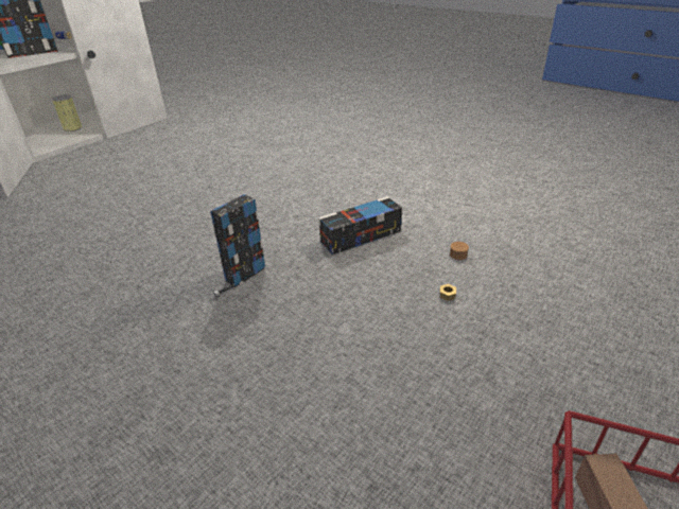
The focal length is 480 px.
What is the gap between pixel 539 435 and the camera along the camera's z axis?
73.7 cm

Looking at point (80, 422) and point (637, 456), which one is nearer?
point (637, 456)

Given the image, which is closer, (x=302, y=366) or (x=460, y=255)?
(x=302, y=366)

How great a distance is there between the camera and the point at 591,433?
29.00 inches

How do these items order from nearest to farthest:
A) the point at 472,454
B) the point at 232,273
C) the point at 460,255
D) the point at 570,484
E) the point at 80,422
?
1. the point at 570,484
2. the point at 472,454
3. the point at 80,422
4. the point at 232,273
5. the point at 460,255

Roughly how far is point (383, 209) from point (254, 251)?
0.330 meters

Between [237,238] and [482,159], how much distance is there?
2.953ft

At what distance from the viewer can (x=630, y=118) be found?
1.787m

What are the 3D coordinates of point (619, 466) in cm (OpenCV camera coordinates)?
(36.8, 27.8, 63.3)

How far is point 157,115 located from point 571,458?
1838mm

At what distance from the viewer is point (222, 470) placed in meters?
0.708

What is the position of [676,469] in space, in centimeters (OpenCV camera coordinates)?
(45.8, 29.2, 65.5)

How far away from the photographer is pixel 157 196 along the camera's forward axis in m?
1.409

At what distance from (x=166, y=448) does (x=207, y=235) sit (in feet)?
1.971

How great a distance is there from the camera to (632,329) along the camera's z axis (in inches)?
35.88

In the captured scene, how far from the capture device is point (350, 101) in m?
2.054

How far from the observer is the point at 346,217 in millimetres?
1139

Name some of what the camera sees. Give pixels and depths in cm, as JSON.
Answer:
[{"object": "cylinder", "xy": [458, 250], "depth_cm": 109.5}, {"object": "box", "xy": [239, 239], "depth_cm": 100.8}]
